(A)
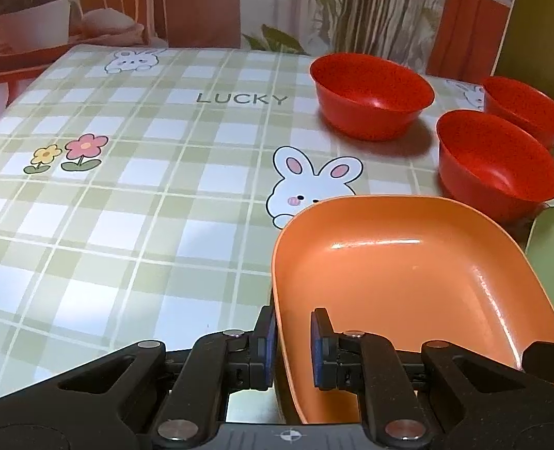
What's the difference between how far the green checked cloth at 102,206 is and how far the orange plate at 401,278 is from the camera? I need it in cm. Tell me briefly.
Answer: Around 7.2 cm deeper.
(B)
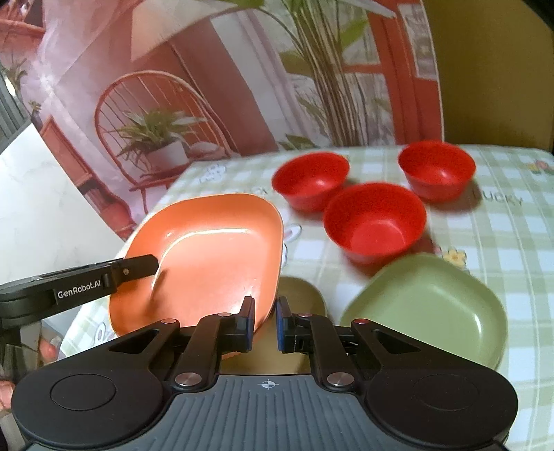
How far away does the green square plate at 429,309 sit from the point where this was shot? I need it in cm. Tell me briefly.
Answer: Around 21.4 cm.
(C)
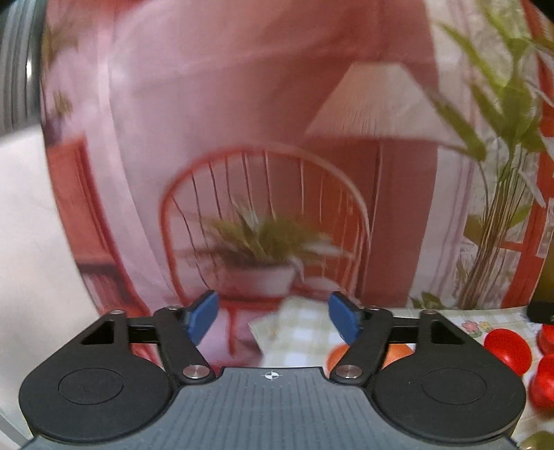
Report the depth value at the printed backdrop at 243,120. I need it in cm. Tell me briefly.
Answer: 37.1 cm, roughly.
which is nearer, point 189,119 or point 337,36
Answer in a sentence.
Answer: It's point 337,36.
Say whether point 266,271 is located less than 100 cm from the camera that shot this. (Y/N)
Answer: Y
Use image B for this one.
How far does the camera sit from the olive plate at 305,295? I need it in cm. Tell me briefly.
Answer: Roughly 25.1 cm from the viewpoint.
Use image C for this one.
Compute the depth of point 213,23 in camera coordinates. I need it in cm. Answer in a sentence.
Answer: Point 213,23 sits about 29.5 cm away.
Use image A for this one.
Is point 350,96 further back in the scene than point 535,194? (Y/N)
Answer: Y
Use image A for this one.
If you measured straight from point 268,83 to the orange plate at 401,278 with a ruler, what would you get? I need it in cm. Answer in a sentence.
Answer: It comes to 29.5 cm.
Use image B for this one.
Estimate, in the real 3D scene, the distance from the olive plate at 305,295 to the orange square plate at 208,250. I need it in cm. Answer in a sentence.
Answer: It comes to 10.6 cm.
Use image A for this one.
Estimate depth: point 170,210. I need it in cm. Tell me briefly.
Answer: Approximately 27.0 cm.
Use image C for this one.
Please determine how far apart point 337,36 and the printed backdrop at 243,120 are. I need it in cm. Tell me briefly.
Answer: Around 19.8 cm.
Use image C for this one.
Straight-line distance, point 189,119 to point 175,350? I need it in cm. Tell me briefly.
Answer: approx 39.4 cm
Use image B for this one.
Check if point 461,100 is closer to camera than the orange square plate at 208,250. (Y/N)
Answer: N
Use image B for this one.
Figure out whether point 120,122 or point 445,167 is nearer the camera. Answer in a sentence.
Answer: Point 445,167 is closer.
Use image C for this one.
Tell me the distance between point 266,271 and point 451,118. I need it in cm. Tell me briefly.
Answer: Roughly 46.3 cm.
